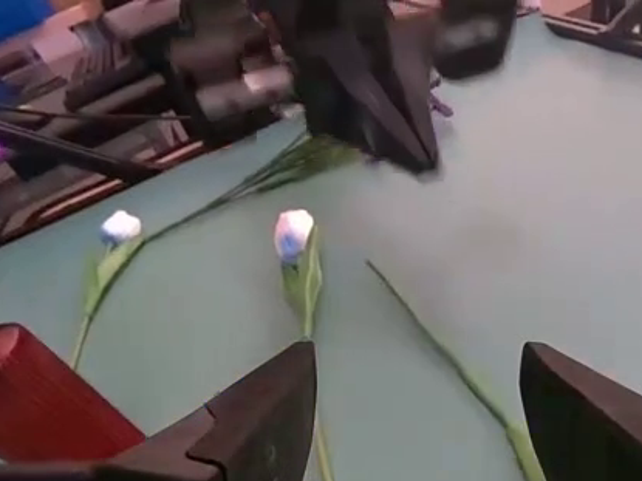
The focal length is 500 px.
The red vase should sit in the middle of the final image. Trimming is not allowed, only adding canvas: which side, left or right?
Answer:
Left.
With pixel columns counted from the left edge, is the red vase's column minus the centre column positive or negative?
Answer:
Negative.
